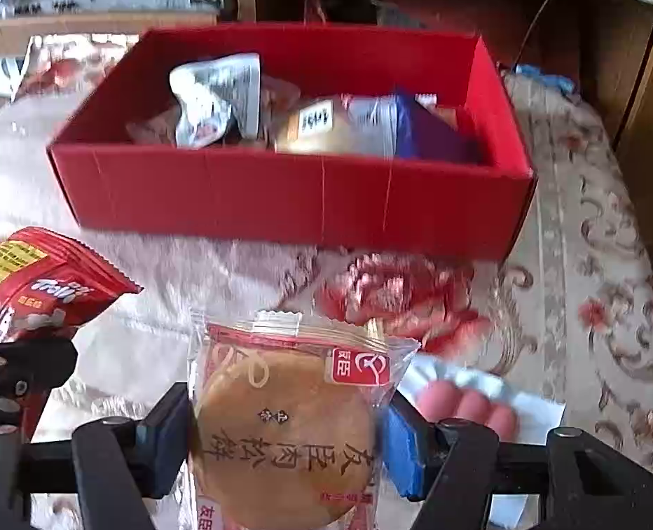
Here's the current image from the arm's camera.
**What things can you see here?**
There's a red box with several packets inside, a round snack in a clear wrapper, a red and yellow packet, some pink rounded things on a light blue wrapper, and a floral tablecloth.

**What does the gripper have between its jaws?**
A round, tan snack in a clear wrapper

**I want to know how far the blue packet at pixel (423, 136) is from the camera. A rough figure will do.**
32 cm.

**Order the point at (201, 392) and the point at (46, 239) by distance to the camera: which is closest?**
The point at (201, 392).

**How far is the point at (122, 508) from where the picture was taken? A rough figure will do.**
6 cm.

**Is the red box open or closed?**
The red box is open, with its contents showing.

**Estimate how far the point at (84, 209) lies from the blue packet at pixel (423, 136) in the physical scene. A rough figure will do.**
22 cm.

